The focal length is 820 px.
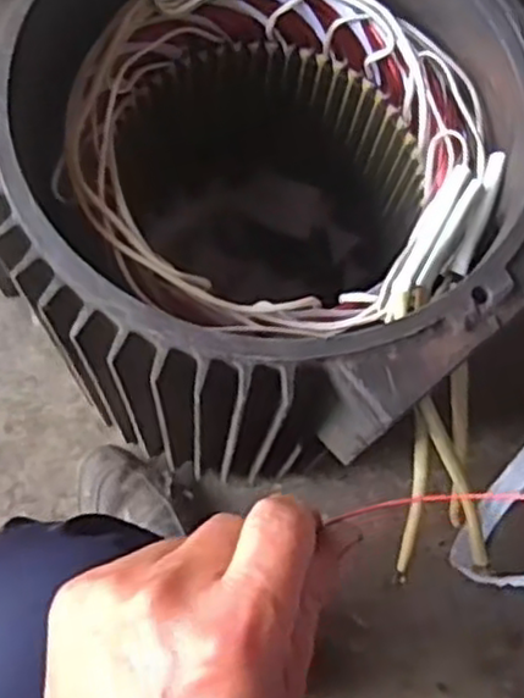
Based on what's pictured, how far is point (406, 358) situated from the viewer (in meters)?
0.46

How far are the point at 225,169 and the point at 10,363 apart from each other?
12.38 inches

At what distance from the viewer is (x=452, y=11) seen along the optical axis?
1.865ft

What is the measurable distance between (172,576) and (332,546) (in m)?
0.06

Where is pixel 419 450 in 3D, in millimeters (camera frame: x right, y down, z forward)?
(107, 68, 566)

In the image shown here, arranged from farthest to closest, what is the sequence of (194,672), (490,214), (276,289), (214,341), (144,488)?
1. (276,289)
2. (144,488)
3. (490,214)
4. (214,341)
5. (194,672)

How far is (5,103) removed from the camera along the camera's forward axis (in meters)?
0.48

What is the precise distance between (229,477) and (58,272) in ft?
1.46

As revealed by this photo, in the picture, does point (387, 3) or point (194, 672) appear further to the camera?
point (387, 3)

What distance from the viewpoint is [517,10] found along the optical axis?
1.706 ft

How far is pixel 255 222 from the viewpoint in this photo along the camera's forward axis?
0.89m

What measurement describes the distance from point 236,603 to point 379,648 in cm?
62.1

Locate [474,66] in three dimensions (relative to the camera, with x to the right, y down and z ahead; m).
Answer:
(0.157, -0.208, 0.580)

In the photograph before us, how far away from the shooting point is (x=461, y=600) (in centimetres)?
84.2

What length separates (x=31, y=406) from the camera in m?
0.89

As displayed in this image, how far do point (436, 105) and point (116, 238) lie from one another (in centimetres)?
25.6

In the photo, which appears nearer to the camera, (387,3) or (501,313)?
(501,313)

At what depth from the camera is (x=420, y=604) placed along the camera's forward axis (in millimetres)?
842

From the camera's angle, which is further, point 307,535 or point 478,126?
point 478,126

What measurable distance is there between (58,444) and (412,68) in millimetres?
529

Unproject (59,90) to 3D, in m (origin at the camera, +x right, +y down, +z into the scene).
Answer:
(-0.136, -0.173, 0.535)

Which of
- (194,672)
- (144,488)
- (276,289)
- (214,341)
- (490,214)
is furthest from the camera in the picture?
(276,289)

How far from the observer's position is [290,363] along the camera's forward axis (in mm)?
452
